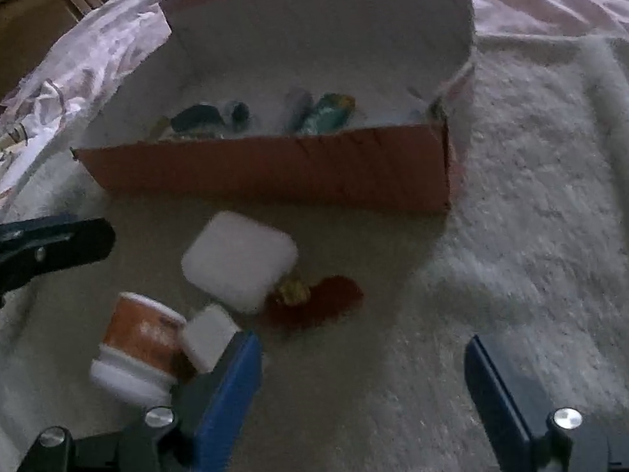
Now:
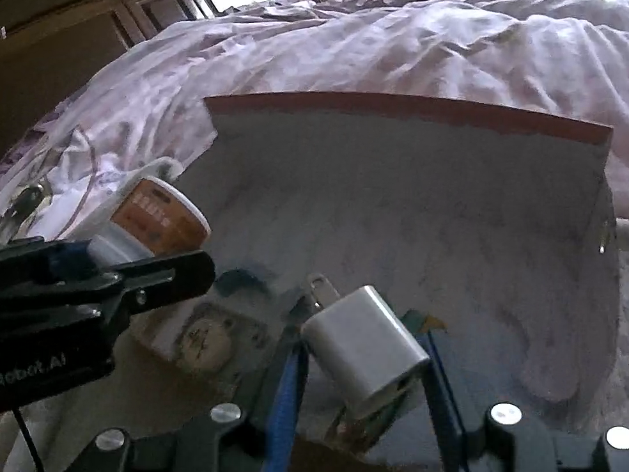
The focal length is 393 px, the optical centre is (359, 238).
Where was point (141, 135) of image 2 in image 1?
[103, 79]
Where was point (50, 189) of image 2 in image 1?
[25, 133]
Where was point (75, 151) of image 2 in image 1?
[46, 98]
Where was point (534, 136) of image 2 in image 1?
out of view
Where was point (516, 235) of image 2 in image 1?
[414, 51]
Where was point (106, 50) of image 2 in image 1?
[60, 26]
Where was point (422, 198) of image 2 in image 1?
[335, 39]
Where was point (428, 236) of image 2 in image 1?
[342, 64]
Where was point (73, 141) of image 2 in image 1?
[43, 90]
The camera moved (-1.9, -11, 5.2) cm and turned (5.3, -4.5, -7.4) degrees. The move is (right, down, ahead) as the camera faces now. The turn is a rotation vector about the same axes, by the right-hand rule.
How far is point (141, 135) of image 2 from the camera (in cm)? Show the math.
Match in image 1: (103, 79)
Lens distortion: too large to triangulate
Depth by eye ≈ 52.6 cm
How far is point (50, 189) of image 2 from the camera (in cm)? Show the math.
Match in image 1: (25, 133)
Lens distortion: too large to triangulate
Depth by eye ≈ 42.2 cm
